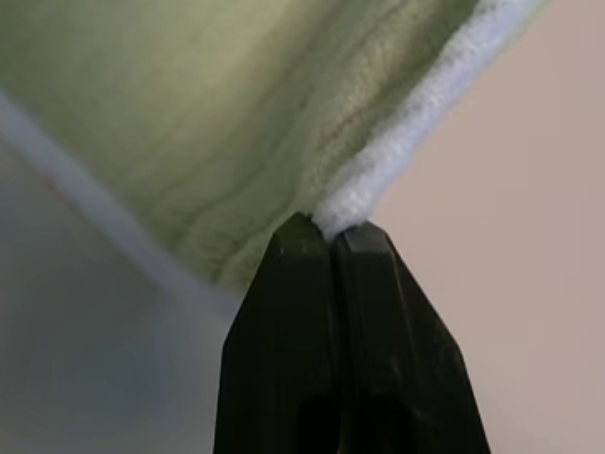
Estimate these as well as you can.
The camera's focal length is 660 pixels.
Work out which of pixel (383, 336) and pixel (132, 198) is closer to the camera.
Pixel (383, 336)
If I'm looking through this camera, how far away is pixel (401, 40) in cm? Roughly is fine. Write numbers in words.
Thirteen centimetres
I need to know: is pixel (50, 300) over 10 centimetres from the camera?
Yes
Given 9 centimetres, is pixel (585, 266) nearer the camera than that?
No
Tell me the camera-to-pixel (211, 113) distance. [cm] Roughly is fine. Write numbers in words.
Fifteen centimetres
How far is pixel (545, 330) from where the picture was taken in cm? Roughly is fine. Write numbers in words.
Nineteen centimetres
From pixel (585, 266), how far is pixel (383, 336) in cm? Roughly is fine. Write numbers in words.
Thirteen centimetres
